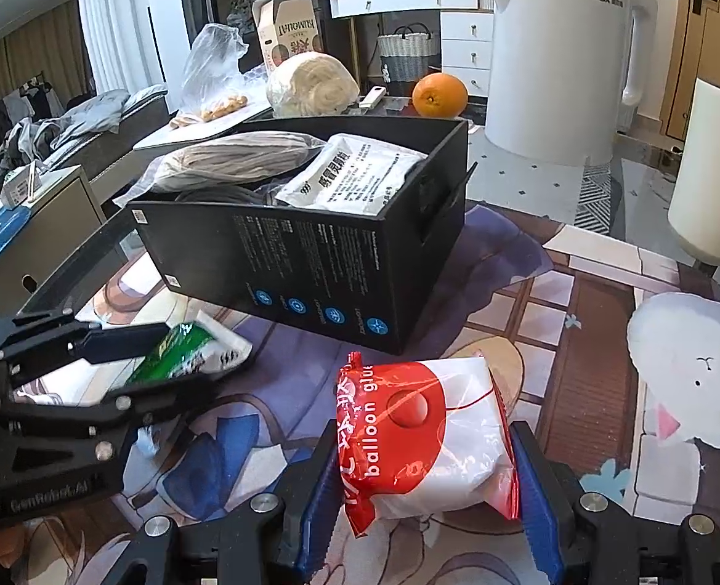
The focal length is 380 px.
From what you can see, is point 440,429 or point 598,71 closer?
point 440,429

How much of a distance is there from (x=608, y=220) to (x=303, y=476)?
0.889 feet

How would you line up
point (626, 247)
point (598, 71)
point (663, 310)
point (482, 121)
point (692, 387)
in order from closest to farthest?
point (692, 387) < point (663, 310) < point (626, 247) < point (598, 71) < point (482, 121)

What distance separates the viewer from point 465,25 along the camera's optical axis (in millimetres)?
1474

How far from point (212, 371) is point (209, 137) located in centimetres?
91.4

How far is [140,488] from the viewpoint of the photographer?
14.1 centimetres

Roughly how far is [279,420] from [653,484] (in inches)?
6.43

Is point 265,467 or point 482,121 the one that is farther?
point 482,121

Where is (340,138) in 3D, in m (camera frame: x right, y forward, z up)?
(-0.015, 0.219, 0.094)

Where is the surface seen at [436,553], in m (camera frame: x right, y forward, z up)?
(0.023, 0.107, -0.090)

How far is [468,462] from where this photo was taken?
0.299 feet

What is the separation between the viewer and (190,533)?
0.069 metres

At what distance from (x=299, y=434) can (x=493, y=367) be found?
0.091 m

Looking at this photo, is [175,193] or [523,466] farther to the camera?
[175,193]

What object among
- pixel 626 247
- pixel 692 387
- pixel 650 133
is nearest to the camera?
pixel 692 387

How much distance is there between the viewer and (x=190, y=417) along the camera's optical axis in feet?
0.546

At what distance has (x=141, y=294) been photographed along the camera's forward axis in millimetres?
251

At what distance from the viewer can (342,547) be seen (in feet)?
0.373

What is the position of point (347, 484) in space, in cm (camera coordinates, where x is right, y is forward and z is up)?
(-0.5, 9.4, -5.2)

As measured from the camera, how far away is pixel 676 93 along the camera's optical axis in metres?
1.353

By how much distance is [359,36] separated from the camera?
1.975 metres

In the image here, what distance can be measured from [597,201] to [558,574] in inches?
11.50

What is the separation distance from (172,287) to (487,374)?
0.706 feet
